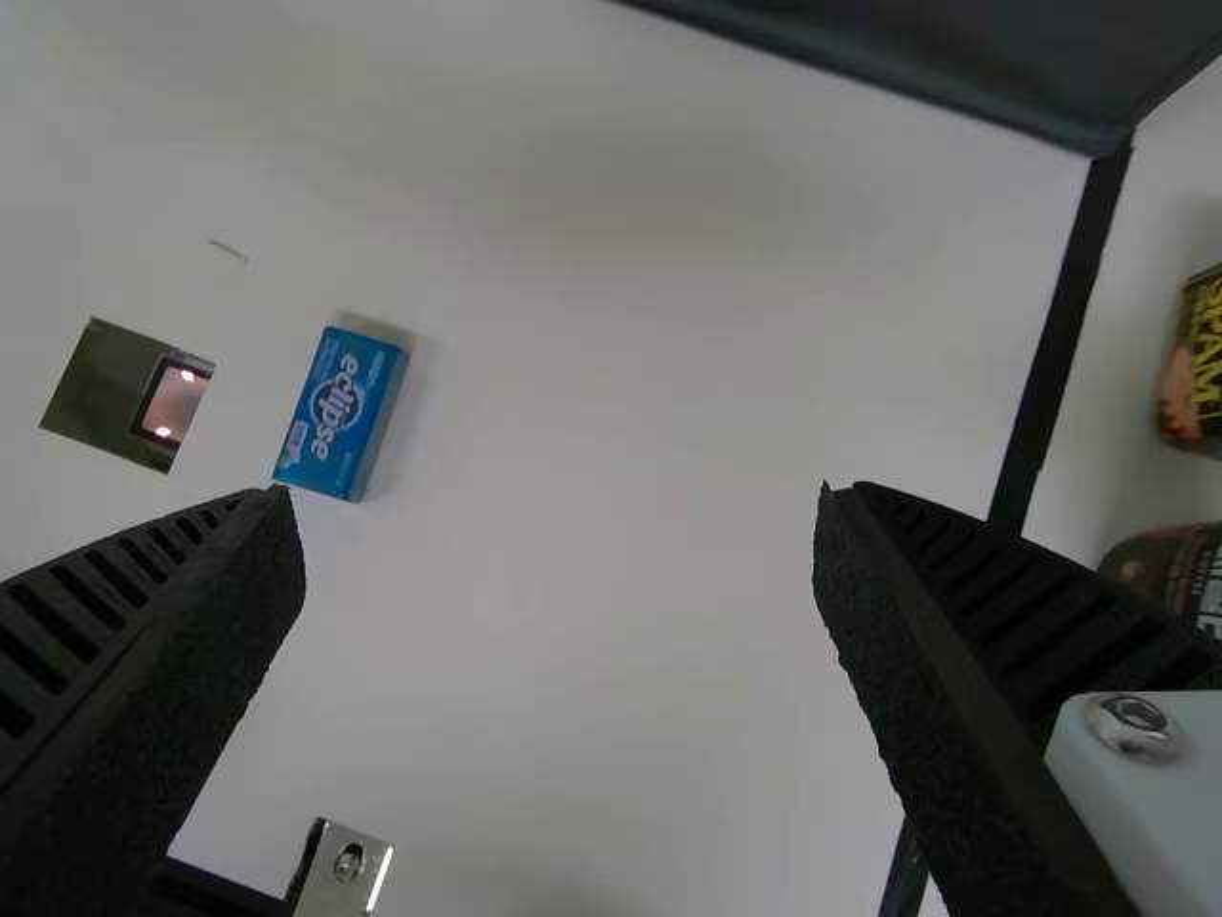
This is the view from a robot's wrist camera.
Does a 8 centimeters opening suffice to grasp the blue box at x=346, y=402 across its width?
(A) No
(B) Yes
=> (B)
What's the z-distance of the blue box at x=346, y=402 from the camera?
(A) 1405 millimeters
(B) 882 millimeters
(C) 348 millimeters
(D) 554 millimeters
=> (C)
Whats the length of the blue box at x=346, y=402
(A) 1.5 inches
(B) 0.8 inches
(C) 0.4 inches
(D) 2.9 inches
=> (D)
